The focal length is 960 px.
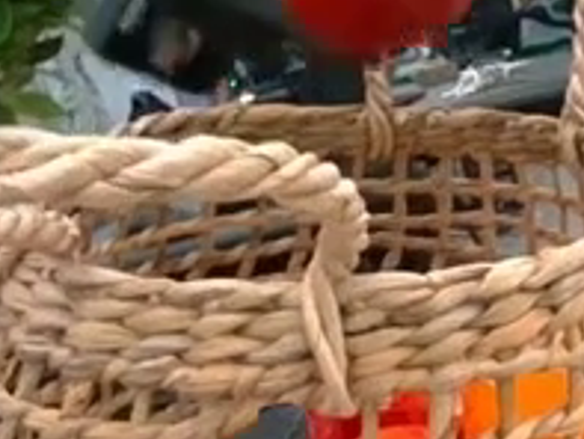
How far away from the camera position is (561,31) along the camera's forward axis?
4.781ft

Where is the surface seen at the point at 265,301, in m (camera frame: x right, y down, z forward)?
(-0.006, 0.021, 0.257)

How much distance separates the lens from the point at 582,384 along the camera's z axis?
0.26 metres

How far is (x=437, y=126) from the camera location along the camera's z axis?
473mm

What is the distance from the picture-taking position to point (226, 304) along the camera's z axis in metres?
0.26

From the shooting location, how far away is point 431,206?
48.8cm

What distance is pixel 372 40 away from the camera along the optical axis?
0.966 feet

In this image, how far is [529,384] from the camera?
26.1cm

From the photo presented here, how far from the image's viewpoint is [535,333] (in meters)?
0.25

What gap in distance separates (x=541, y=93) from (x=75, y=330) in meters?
0.86

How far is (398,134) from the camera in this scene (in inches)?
18.95

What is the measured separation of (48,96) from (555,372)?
0.51 metres

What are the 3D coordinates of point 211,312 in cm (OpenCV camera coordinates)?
(-2.0, 2.5, 26.6)

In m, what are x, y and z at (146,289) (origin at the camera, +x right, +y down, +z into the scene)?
(-0.037, 0.019, 0.278)
